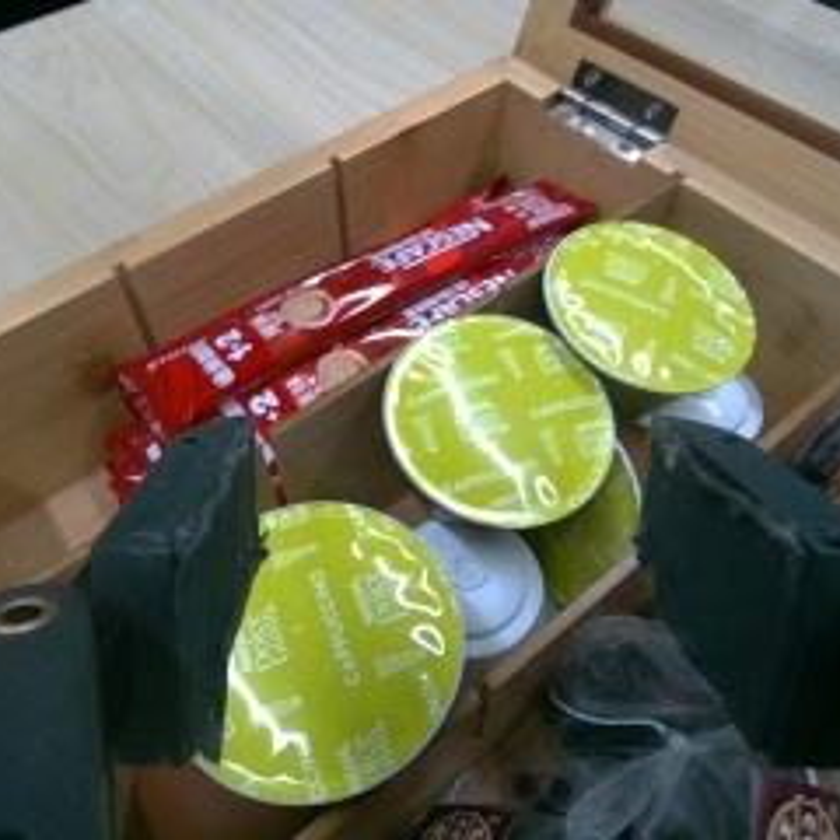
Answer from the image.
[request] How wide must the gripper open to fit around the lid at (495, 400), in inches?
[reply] 2.1
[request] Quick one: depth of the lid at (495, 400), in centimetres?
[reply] 17.1
